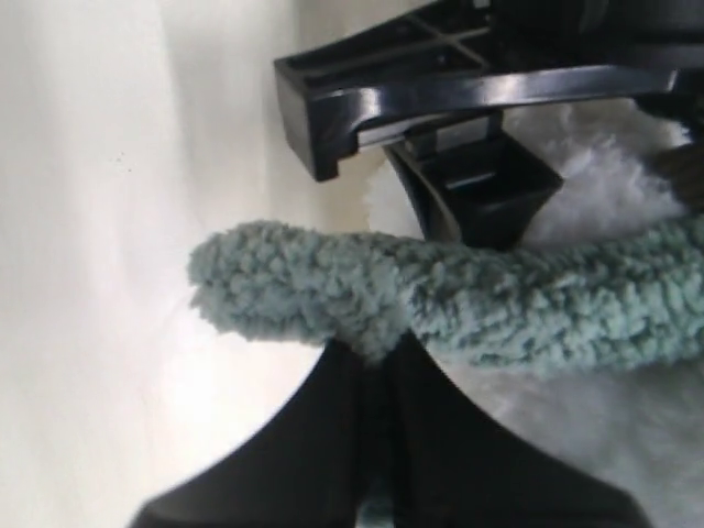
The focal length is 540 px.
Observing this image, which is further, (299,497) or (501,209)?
(501,209)

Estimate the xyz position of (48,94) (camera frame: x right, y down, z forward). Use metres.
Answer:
(-0.085, -0.042, 0.155)

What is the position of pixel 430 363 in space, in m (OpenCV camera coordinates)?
(0.014, 0.022, 0.097)

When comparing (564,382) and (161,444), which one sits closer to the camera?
(564,382)

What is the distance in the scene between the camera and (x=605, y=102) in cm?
14.9

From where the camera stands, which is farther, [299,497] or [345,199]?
[345,199]

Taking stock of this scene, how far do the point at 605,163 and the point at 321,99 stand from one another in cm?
7.7

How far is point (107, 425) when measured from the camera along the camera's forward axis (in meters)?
0.201

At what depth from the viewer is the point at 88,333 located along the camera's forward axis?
0.185m

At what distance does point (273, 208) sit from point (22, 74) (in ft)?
0.281

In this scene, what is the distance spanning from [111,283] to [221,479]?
138mm

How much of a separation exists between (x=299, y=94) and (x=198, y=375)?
142 mm

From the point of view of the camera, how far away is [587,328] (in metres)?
0.111

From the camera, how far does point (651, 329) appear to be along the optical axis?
0.112 m

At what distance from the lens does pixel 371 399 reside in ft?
0.332

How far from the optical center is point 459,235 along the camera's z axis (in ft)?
0.406

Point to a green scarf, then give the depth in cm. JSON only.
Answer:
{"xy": [462, 296], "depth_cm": 11.3}

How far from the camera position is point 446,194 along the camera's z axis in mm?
126

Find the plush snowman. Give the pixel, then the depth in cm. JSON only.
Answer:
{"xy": [612, 175], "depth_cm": 13.6}
